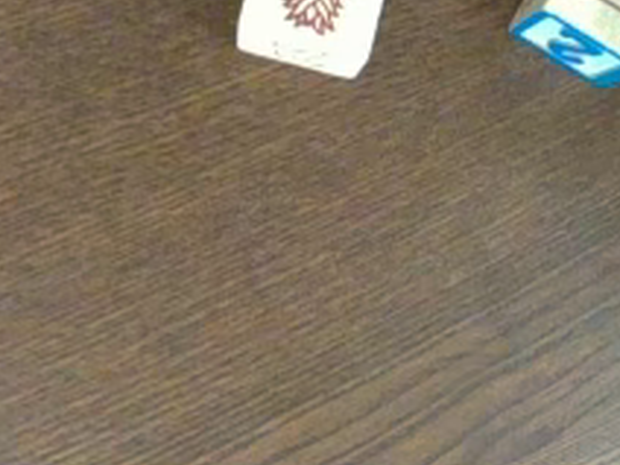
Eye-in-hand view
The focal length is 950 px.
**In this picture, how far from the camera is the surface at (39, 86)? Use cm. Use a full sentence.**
The surface at (39, 86) is at a depth of 24 centimetres.

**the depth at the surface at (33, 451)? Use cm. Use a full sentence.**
From the viewpoint of this photo, the surface at (33, 451) is 24 centimetres away.

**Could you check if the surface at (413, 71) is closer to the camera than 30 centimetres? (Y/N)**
Y

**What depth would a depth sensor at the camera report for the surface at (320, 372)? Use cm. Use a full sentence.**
The surface at (320, 372) is at a depth of 24 centimetres.

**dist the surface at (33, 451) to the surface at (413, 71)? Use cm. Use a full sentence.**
The surface at (33, 451) and the surface at (413, 71) are 13 centimetres apart.

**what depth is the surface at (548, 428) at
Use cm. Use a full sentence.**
Measured from the camera, the surface at (548, 428) is 25 centimetres away.

